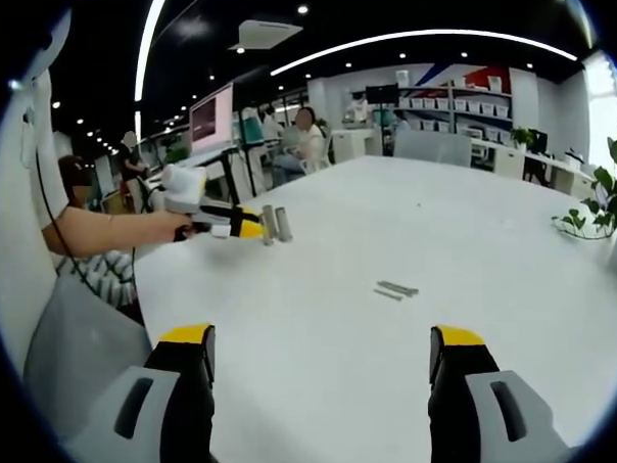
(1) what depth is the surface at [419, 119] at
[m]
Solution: Approx. 4.271 m.
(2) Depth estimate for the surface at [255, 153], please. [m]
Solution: Approx. 2.214 m.
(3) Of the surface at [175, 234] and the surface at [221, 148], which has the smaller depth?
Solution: The surface at [175, 234].
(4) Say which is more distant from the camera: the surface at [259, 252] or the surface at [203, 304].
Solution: The surface at [259, 252].
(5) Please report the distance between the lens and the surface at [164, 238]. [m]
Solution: Approx. 0.307 m.
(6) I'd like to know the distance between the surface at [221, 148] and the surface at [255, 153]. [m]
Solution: Approx. 1.622 m.
